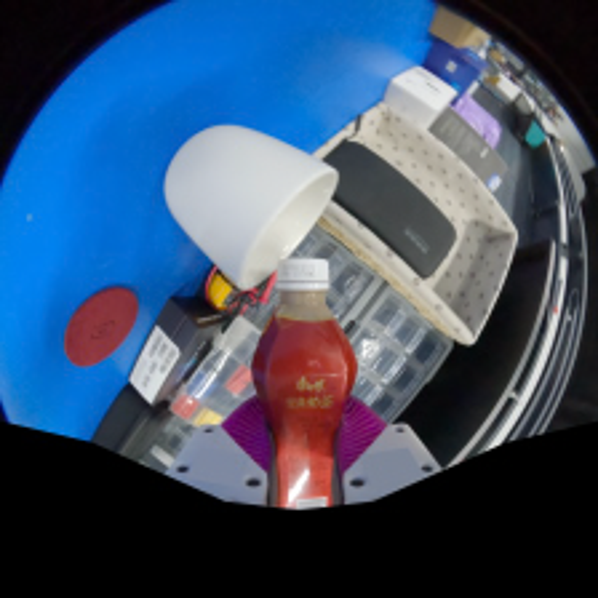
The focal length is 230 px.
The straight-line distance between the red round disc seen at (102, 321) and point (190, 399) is 205 mm.
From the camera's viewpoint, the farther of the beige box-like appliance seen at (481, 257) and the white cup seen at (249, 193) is the beige box-like appliance.
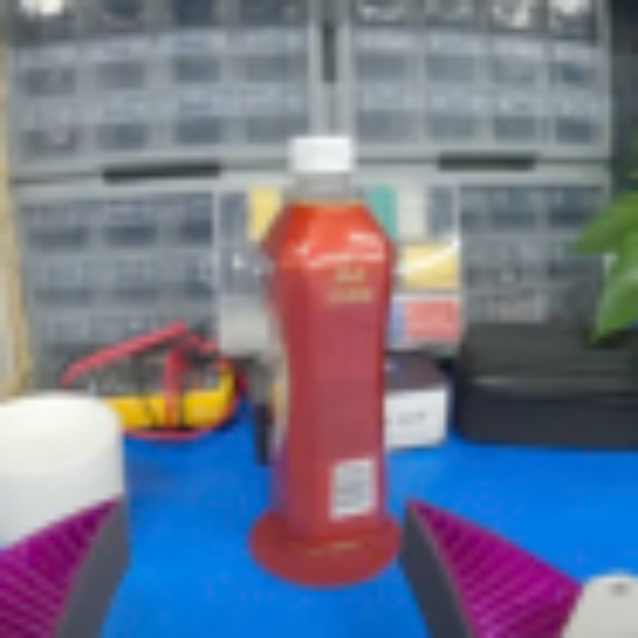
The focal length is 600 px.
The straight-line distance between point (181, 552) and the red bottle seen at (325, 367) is 148 mm.
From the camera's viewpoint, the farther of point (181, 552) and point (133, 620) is point (181, 552).
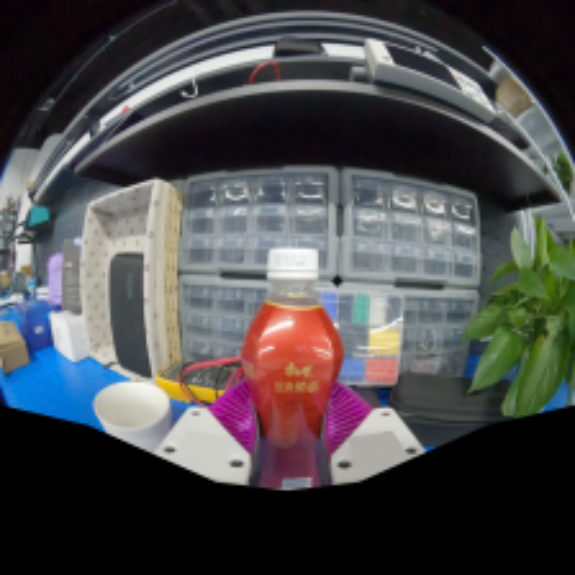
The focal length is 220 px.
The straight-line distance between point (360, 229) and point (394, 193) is 89 mm.
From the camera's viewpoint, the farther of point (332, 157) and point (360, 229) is point (332, 157).
